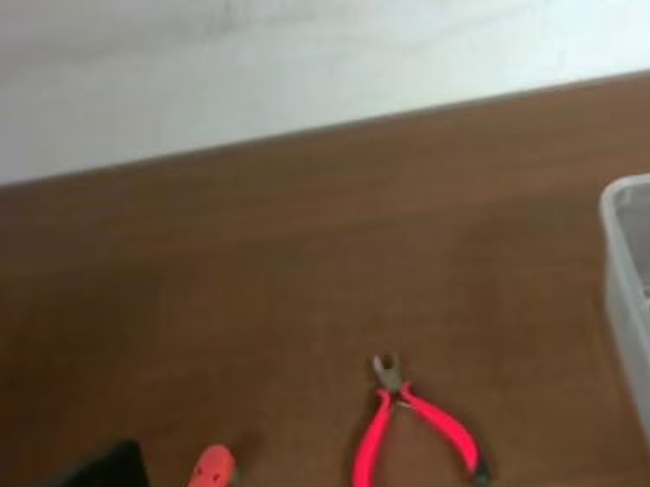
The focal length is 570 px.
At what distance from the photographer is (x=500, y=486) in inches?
12.13

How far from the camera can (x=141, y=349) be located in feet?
1.52

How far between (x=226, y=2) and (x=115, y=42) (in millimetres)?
113

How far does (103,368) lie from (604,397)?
1.205 ft

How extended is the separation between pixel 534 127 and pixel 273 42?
10.15 inches

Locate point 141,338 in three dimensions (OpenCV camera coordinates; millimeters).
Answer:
(-143, 76, 472)

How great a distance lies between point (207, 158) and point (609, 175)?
404 millimetres

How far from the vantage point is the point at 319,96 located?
580mm

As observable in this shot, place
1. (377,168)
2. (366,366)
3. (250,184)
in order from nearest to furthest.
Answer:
(366,366) < (377,168) < (250,184)

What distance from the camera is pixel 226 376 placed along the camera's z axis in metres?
0.42

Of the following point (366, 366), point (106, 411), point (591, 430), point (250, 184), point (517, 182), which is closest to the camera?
point (591, 430)

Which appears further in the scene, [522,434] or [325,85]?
[325,85]

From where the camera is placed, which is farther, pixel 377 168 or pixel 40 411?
pixel 377 168

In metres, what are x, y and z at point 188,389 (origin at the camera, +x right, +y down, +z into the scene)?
(-0.097, 0.106, 0.424)

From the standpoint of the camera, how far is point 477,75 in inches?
21.64

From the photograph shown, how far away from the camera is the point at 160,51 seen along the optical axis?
558mm

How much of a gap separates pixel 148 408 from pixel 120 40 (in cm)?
33.5

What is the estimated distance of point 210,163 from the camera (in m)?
0.62

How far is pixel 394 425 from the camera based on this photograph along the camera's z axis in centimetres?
35.5

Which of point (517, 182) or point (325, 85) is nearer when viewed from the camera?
point (517, 182)

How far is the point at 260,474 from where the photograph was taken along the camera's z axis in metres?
0.36

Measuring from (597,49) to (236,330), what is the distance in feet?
1.39

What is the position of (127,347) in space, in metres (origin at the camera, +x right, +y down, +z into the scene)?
(-0.152, 0.082, 0.468)
